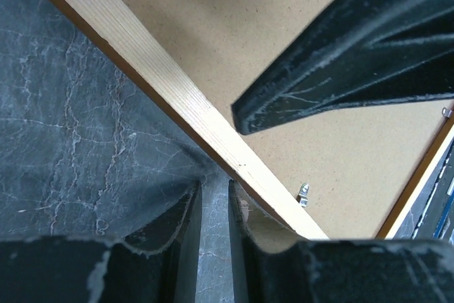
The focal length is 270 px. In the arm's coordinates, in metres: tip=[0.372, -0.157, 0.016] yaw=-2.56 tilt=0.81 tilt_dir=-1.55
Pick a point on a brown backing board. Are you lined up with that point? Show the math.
Brown backing board: at (351, 151)
Where the gripper would land, going straight down: (207, 182)
Error right in the image ≈ 0.120 m
Error up in the image ≈ 0.005 m
Image right, in the arm's axes = (cos(yaw), sin(yaw)) = (cos(-2.56), sin(-2.56)) = (-0.836, -0.549)
Image up, in the arm's axes = (-sin(yaw), cos(yaw)) = (0.549, -0.836)
Move = error right × image right + error up × image up = 0.120 × (-0.836, -0.549) + 0.005 × (0.549, -0.836) = (-0.098, -0.070) m
Goal = tip + move = (0.372, -0.157) + (-0.098, -0.070) = (0.274, -0.227) m
Distance to move = √((-0.098)² + (-0.070)²) = 0.120 m
Lined up (within 0.02 m)? 0.120 ≥ 0.02, so no
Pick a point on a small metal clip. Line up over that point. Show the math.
Small metal clip: at (302, 192)
Where the gripper would land, going straight down: (207, 182)
Error right in the image ≈ 0.069 m
Error up in the image ≈ -0.018 m
Image right, in the arm's axes = (cos(yaw), sin(yaw)) = (cos(-2.56), sin(-2.56)) = (-0.836, -0.549)
Image up, in the arm's axes = (-sin(yaw), cos(yaw)) = (0.549, -0.836)
Move = error right × image right + error up × image up = 0.069 × (-0.836, -0.549) + (-0.018) × (0.549, -0.836) = (-0.068, -0.023) m
Goal = tip + move = (0.372, -0.157) + (-0.068, -0.023) = (0.304, -0.180) m
Distance to move = √((-0.068)² + (-0.023)²) = 0.072 m
Lined up before the move (within 0.02 m)? 0.072 ≥ 0.02, so no
